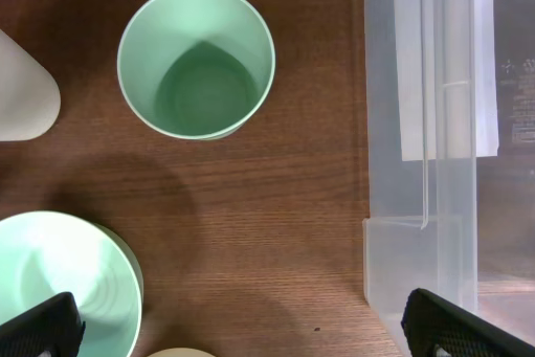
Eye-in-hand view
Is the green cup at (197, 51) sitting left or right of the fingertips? left
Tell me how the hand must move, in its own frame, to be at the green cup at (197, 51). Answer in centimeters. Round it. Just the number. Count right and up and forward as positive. -3, 5, 18
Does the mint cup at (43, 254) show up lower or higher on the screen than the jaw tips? higher
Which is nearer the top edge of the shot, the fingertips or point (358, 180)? point (358, 180)
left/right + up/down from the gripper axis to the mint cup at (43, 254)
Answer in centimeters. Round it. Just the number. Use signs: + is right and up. -15, -8
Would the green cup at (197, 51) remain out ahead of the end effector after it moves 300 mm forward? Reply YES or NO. NO
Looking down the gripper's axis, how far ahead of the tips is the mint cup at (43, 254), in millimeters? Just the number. 132
